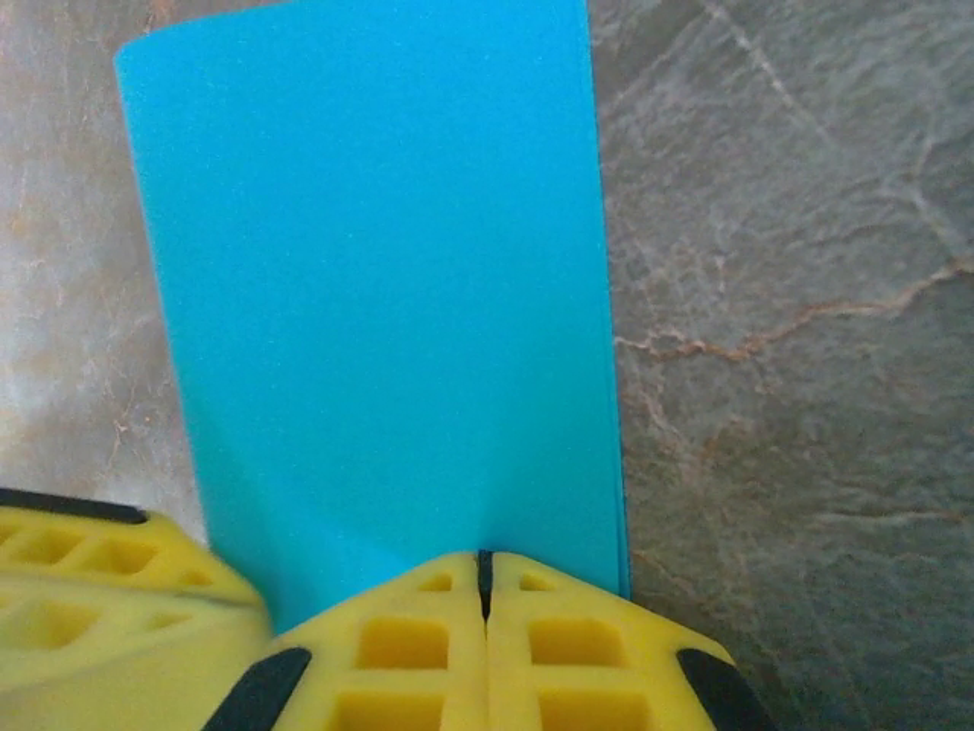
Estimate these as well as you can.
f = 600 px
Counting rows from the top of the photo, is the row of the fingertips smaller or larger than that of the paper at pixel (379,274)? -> The row number is larger for the fingertips.
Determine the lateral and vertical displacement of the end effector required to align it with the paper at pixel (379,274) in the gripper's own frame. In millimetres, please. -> Move the gripper 19 millimetres left and 43 millimetres up.
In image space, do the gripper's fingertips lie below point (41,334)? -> Yes.
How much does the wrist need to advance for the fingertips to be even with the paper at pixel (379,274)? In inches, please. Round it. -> Approx. 1 inch.
